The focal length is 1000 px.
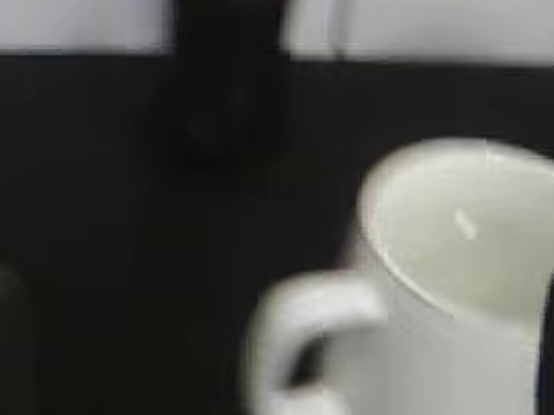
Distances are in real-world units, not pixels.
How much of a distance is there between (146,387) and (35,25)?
0.233m

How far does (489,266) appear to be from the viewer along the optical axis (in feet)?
0.991

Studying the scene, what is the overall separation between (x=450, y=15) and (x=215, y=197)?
0.630 feet

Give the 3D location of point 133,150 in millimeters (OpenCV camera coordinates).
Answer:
(-61, -24, 425)

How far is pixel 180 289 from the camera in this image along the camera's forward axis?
366mm

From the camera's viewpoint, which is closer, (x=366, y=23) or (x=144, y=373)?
(x=144, y=373)

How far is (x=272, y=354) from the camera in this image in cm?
28.8

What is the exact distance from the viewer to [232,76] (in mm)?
401

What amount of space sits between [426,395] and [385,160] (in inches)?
7.09

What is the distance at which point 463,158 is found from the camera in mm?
307

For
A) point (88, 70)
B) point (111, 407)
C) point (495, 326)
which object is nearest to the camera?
point (495, 326)

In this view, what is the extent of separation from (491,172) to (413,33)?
23.8 cm

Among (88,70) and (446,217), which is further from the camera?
(88,70)

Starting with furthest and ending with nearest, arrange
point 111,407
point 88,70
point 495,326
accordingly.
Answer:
point 88,70 → point 111,407 → point 495,326

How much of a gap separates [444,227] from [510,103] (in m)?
0.208

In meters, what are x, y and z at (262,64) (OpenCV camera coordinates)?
(-0.006, -0.057, 0.402)

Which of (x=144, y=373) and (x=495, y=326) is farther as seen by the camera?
(x=144, y=373)

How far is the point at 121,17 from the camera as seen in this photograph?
1.632 ft

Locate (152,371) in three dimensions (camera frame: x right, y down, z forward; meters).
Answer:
(-0.041, 0.053, 0.337)

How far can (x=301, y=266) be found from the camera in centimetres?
38.3

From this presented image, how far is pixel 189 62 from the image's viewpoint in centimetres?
40.3

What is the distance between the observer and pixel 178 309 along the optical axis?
0.358 metres

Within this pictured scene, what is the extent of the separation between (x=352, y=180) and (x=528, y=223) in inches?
5.39
